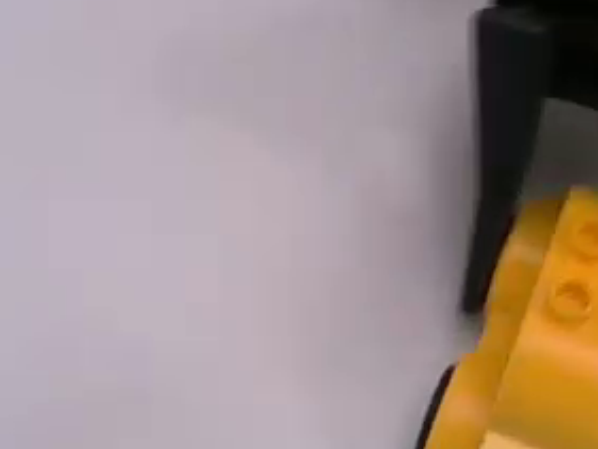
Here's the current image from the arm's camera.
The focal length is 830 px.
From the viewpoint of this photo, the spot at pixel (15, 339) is 238mm away.
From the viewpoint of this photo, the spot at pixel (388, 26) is 293mm away.
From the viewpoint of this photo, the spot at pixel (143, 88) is 285mm away.
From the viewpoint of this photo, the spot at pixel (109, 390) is 228mm away.
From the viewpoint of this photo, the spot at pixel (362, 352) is 228mm away.
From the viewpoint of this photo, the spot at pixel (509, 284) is 191mm away.
